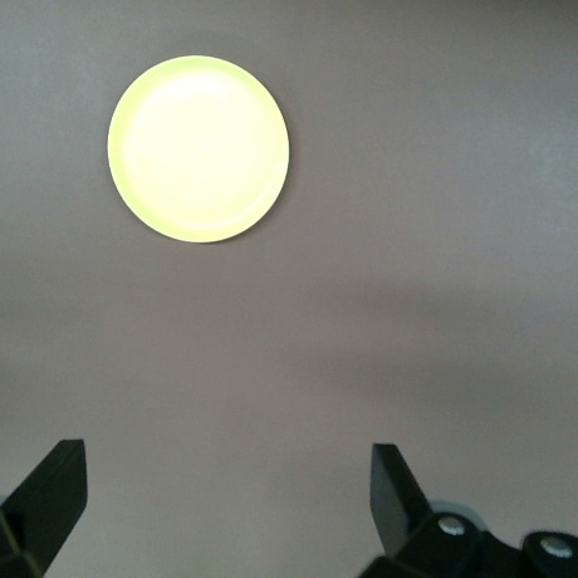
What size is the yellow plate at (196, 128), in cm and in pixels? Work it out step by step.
True size ~ 18.6 cm
Opposite edges: (198, 57), (198, 241)
Apparent size = 241 - 57 = 184 px
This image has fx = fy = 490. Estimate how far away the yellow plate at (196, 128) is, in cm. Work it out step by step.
Distance from the camera = focal length * true size / apparent size = 490 * 18.6 / 184 = 49.5 cm
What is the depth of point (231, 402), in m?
0.570
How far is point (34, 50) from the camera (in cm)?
49.3
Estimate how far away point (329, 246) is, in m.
0.530
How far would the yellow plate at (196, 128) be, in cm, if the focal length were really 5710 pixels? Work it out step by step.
Distance from the camera = focal length * true size / apparent size = 5710 * 18.6 / 184 = 577.2 cm
